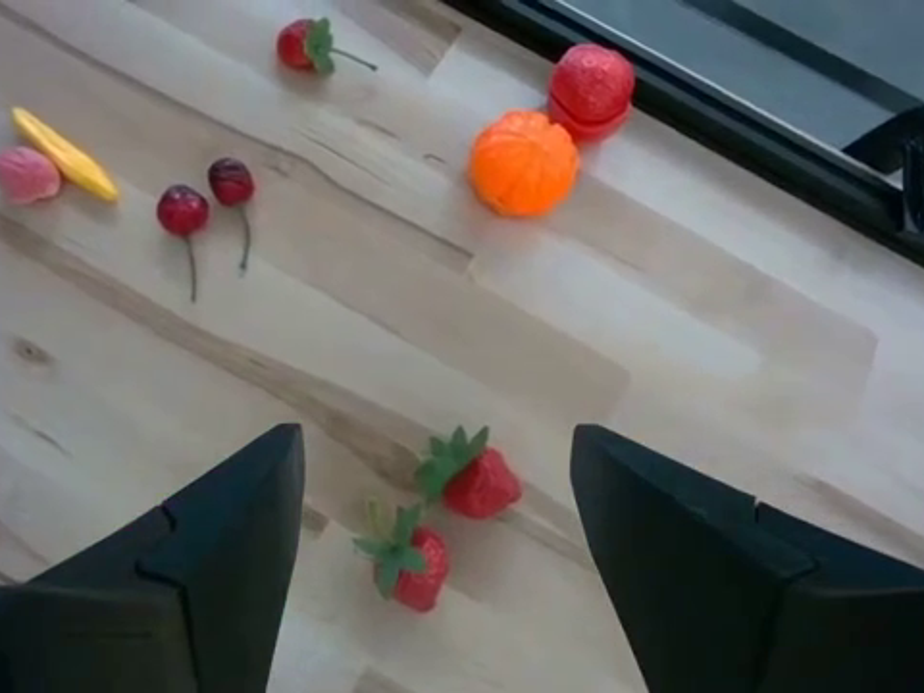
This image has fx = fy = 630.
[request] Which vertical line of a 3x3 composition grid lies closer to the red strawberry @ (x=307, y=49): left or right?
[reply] left
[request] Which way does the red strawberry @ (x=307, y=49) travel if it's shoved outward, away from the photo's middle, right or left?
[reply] left
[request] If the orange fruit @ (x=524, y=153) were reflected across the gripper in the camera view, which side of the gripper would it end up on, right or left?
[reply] left
